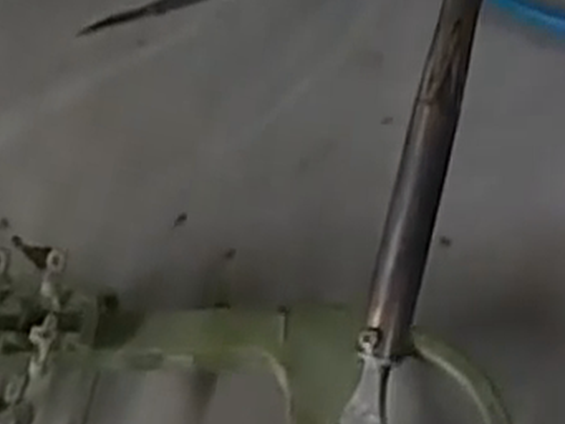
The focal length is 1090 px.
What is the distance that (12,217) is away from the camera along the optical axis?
51.9cm

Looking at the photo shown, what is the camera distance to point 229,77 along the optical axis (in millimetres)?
533

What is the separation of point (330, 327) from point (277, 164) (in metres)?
0.143

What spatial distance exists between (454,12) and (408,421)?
0.570ft

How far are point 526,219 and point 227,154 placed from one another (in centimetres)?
14.4

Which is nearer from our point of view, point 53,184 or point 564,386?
point 564,386

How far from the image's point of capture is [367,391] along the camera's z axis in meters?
0.332

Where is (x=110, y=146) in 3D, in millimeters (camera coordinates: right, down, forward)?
(-79, -32, 526)

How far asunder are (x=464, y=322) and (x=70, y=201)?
19.2cm

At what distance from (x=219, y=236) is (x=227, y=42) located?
0.352ft

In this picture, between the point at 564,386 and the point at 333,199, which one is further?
the point at 333,199

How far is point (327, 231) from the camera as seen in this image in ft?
1.616

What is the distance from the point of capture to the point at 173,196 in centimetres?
51.1

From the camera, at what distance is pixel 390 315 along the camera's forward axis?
1.067 ft

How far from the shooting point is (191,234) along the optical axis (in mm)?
496

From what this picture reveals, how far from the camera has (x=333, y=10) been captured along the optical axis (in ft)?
1.783

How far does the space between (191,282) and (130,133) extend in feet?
0.289

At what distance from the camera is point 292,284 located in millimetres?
471

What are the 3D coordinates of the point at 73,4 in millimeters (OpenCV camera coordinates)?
(-116, -117, 624)

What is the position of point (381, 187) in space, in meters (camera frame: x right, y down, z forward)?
(0.046, -0.011, 0.499)
